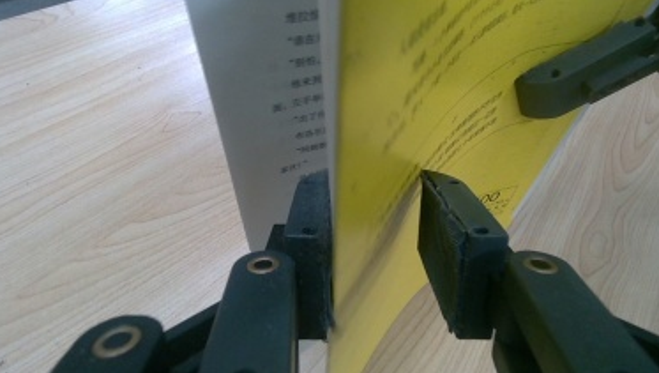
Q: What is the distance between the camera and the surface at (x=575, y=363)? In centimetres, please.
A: About 4.6 cm.
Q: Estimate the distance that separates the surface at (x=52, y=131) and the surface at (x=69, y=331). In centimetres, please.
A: About 14.2 cm.
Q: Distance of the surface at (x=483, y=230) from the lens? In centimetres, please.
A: About 7.2 cm.
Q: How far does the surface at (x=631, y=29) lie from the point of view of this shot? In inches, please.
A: About 4.9 in.
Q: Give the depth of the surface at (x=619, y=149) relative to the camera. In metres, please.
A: About 0.334 m.
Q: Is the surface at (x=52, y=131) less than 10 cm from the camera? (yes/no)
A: No.
